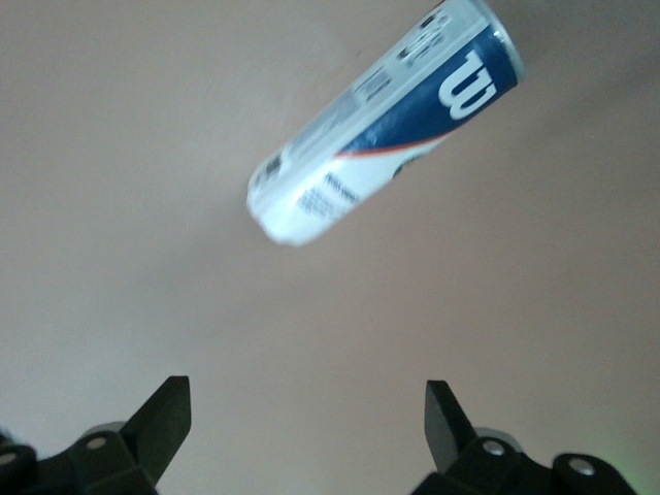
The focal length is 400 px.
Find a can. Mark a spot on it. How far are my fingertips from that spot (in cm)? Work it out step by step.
Where the fingertips would meet: pixel (308, 403), depth ~ 16.4 cm
Can: pixel (457, 61), depth ~ 23.6 cm
Ahead = object depth - fingertip depth = 23.6 - 16.4 = 7.2 cm
Right of the fingertips ~ 8.4 cm
Down from the fingertips ~ -17.6 cm
Straight-line distance = sqrt(ahead**2 + right**2 + down**2) = sqrt(7.2**2 + 8.4**2 + (-17.6)**2) = 20.8 cm
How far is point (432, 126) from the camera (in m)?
0.261
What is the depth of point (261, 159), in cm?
35.7
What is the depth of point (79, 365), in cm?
52.7
